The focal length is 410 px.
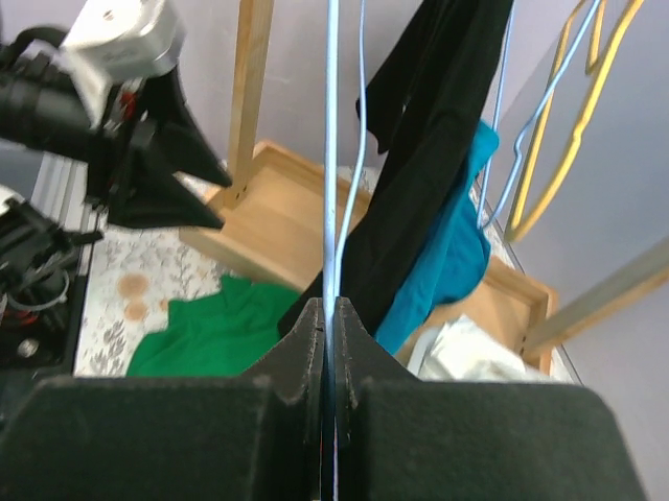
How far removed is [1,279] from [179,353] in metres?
0.19

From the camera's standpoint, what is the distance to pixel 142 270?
57.4 cm

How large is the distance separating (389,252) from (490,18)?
15.1 centimetres

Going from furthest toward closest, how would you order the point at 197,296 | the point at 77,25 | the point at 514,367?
the point at 197,296
the point at 514,367
the point at 77,25

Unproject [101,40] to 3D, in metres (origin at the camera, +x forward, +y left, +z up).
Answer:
(0.203, 0.117, 0.108)

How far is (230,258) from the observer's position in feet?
1.93

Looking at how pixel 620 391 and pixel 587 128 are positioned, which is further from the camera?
pixel 587 128

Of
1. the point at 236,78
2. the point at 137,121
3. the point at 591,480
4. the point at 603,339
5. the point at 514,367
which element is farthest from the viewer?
the point at 603,339

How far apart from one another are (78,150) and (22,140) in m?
0.03

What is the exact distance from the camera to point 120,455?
0.099 feet

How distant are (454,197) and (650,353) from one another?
0.50 m

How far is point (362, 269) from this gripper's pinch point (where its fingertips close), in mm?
122

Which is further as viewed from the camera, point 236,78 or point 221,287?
point 221,287

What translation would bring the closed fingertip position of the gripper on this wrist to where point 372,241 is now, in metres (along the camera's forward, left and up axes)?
(0.116, -0.026, 0.028)

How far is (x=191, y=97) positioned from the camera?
672mm

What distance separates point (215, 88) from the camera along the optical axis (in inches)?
26.22

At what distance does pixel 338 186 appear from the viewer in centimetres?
71.0

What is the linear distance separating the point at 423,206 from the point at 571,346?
583 millimetres

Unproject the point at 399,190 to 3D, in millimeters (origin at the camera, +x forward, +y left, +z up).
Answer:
(256, -40, 40)

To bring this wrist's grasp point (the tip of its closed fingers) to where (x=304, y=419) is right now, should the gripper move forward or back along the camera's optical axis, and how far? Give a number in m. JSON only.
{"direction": "back", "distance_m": 0.103}

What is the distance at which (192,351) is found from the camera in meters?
0.49

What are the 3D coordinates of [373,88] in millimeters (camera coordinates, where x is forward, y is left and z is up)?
(661, -63, 270)

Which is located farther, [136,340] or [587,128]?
[587,128]

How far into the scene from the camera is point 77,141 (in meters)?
0.26

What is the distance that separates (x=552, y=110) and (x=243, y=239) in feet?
1.92

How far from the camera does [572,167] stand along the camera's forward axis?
0.69 meters

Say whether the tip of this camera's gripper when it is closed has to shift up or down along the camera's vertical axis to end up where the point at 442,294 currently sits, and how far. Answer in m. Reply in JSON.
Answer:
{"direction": "down", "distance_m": 0.036}
